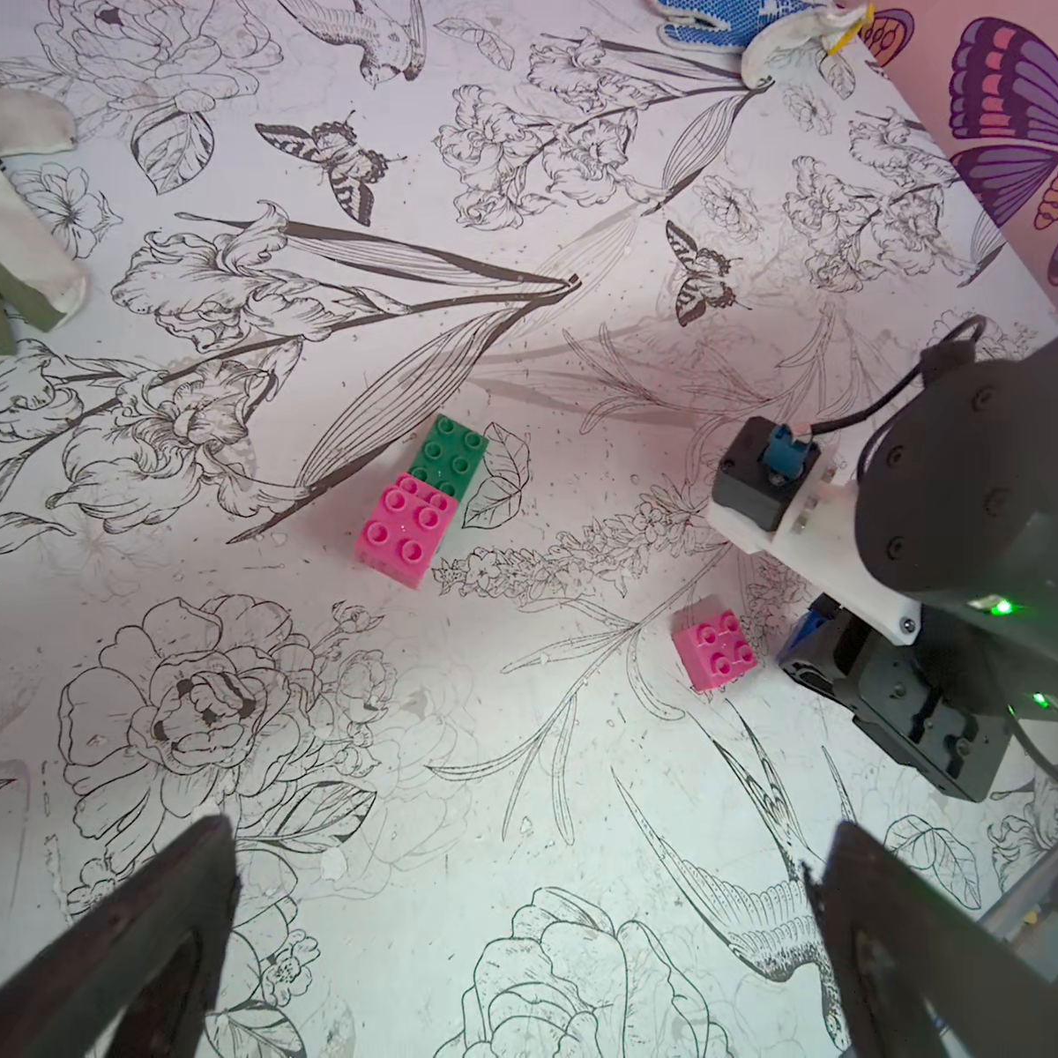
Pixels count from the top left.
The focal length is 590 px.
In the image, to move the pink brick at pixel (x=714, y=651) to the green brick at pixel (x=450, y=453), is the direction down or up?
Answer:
up
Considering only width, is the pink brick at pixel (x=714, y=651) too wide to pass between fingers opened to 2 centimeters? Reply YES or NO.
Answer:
YES
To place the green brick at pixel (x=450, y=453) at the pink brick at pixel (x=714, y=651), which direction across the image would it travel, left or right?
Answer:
right
